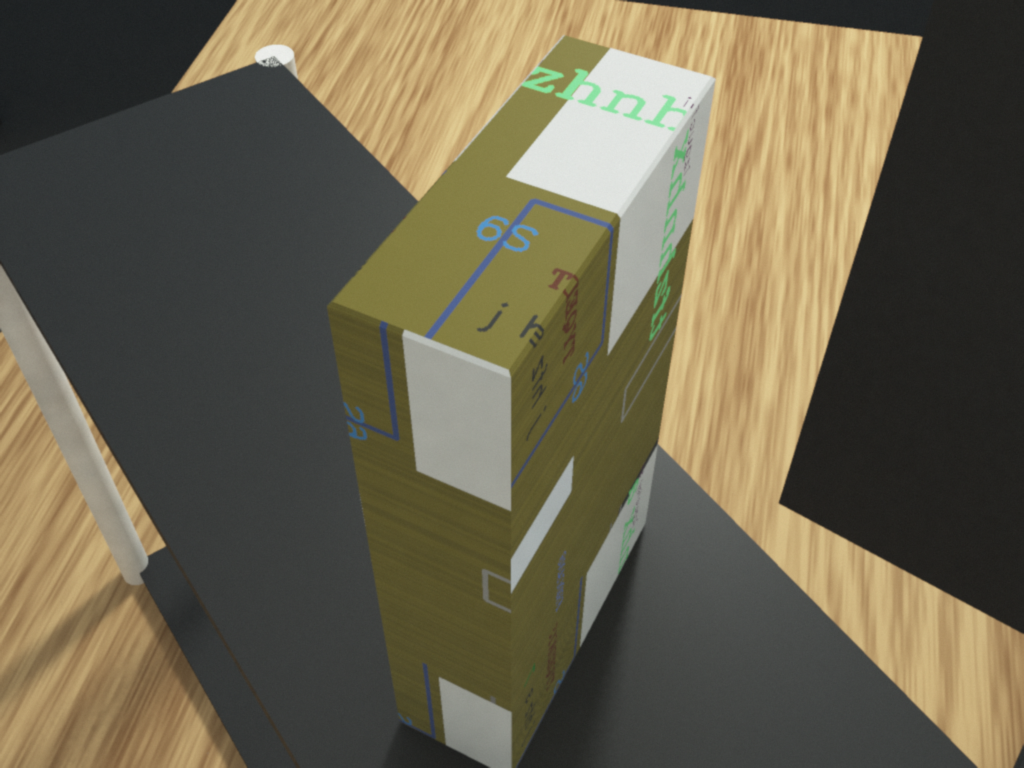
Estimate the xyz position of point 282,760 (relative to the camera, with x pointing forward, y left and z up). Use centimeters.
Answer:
(63.2, 12.8, -20.9)

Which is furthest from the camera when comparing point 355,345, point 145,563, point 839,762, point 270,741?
point 145,563

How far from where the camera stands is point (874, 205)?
47.1cm

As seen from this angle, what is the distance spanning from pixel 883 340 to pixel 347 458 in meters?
0.26

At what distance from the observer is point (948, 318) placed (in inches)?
19.11

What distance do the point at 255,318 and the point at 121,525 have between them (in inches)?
11.89

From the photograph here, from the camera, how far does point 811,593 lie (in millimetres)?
715

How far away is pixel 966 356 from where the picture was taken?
0.49 meters

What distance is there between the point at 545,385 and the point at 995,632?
1.941 feet

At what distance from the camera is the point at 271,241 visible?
45.4 cm

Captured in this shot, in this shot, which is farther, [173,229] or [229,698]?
[229,698]

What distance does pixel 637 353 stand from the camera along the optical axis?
26.5 centimetres

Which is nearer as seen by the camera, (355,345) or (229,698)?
(355,345)

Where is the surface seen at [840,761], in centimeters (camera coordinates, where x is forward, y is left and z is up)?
(31.5, -9.1, -10.4)

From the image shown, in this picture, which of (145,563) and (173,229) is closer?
(173,229)

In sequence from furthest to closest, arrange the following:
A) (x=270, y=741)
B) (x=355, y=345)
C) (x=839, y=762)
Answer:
(x=270, y=741) → (x=839, y=762) → (x=355, y=345)

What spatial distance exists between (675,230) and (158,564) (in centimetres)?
54.8

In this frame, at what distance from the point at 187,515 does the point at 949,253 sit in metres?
0.31

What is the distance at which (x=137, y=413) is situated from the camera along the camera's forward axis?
0.40 meters

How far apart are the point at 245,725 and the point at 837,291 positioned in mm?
544

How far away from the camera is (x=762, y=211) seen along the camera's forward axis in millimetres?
953

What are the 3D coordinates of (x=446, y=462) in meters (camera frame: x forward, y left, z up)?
(0.212, 0.012, -0.015)

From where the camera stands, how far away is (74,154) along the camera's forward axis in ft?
1.61
